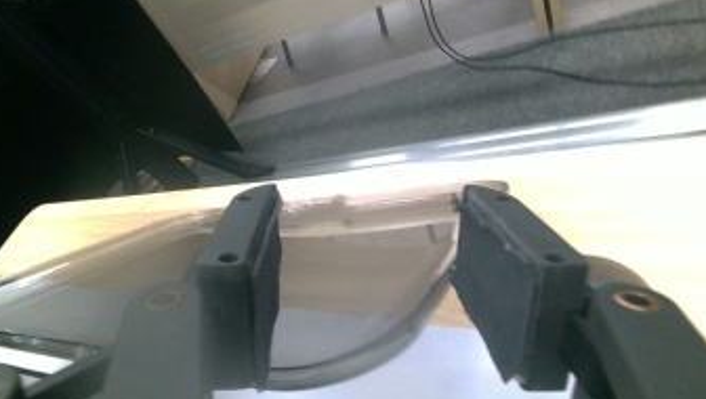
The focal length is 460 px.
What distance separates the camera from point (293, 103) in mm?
1662

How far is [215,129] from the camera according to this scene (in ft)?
4.422

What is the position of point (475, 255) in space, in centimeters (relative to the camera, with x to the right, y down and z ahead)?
(2.4, 1.1, 9.2)

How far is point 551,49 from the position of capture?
123.0 cm

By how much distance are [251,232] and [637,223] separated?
181mm

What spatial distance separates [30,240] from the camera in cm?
44.0

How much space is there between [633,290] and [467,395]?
106 millimetres

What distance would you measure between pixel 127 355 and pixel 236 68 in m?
1.940

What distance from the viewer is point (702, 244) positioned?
0.181m

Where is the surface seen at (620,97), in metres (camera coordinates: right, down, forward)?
(0.602, -0.230, 1.051)

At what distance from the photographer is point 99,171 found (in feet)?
4.675

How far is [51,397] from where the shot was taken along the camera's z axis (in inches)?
2.17

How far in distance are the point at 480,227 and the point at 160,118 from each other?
1.417 m

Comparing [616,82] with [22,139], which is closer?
[616,82]

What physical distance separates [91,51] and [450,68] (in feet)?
3.294

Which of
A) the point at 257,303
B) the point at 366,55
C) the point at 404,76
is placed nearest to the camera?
the point at 257,303

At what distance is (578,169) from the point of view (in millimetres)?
226

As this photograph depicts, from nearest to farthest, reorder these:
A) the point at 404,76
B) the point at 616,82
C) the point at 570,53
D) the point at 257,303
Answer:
1. the point at 257,303
2. the point at 616,82
3. the point at 570,53
4. the point at 404,76

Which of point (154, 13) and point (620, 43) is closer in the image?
point (620, 43)

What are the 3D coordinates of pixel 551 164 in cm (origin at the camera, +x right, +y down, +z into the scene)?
(10.0, -1.8, 23.4)

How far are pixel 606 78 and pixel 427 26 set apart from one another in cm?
64.6

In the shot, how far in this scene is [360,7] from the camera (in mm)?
1298

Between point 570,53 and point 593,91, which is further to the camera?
point 570,53
